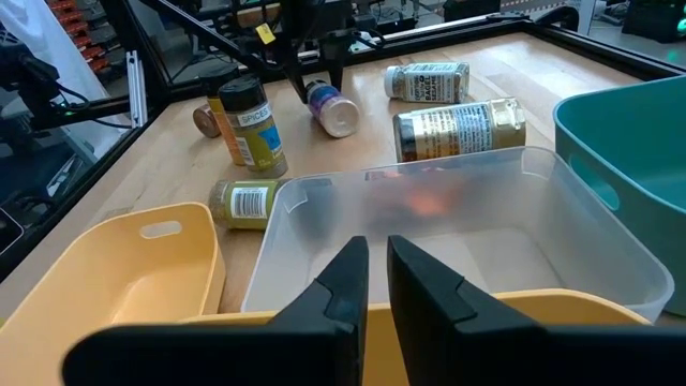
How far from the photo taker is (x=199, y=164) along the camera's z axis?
516 millimetres

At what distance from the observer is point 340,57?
471 mm

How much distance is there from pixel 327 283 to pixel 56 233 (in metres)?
0.494

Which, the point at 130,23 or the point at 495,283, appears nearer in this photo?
the point at 495,283

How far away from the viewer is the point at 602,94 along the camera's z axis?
0.275m

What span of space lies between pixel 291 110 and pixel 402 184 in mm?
411

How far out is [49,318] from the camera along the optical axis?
22.1 cm

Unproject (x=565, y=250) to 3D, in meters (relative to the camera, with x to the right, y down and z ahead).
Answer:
(0.146, 0.037, 0.225)

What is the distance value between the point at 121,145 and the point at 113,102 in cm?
20.7

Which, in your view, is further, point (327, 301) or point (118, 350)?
point (327, 301)

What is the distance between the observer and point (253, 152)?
0.399 meters

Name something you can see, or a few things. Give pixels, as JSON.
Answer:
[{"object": "clear bin", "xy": [600, 232]}]

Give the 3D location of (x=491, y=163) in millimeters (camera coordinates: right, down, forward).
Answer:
(105, -21, 243)

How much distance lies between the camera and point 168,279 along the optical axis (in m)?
0.307

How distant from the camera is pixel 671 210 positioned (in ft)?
0.605

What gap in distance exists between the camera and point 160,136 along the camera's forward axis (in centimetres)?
64.5

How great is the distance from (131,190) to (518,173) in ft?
1.595

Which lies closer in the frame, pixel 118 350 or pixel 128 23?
pixel 118 350
